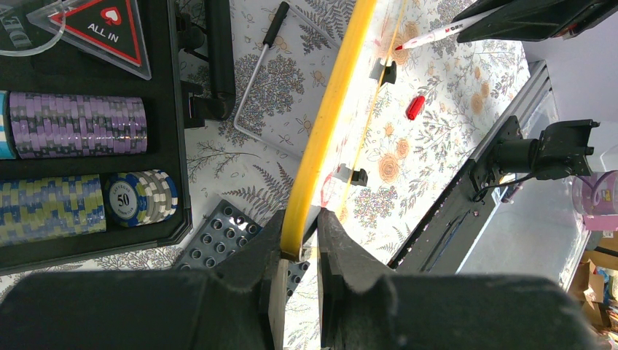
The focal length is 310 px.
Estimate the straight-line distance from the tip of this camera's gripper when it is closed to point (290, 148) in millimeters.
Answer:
210

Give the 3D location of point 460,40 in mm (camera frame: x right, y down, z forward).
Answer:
(139, -128, 287)

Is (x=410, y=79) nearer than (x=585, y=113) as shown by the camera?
Yes

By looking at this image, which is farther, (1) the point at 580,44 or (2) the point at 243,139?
(1) the point at 580,44

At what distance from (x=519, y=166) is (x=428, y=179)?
0.20 meters

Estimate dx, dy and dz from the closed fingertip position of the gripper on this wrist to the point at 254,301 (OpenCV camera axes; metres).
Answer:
(-0.006, 0.000, -0.101)

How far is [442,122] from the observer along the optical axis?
51.0 cm

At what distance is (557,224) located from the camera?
0.80 meters

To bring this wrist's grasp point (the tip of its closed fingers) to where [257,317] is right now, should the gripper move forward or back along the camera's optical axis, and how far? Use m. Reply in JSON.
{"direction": "back", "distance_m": 0.096}

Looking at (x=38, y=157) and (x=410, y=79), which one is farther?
(x=410, y=79)

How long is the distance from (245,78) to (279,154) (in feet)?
0.28

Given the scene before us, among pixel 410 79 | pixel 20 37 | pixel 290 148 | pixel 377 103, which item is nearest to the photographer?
pixel 20 37

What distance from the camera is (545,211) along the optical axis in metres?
0.75

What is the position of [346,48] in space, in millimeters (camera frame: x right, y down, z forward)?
(11, -40, 96)

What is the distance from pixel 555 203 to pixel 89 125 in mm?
967

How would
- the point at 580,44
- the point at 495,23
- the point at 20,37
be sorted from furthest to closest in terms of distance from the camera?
the point at 580,44, the point at 495,23, the point at 20,37

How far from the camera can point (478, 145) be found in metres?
0.58

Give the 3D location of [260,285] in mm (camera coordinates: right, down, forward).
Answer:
(-10, 21, 62)

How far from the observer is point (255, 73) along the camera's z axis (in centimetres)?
32.2

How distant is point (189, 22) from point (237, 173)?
0.14 m

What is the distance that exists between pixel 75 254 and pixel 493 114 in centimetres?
66.8

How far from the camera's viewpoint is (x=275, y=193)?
0.34m

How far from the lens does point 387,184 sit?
17.34 inches

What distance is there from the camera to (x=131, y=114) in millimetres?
207

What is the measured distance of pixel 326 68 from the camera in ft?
1.23

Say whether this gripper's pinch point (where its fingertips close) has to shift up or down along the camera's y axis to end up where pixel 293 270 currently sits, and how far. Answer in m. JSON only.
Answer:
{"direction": "down", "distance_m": 0.083}

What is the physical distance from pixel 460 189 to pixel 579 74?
45.6 centimetres
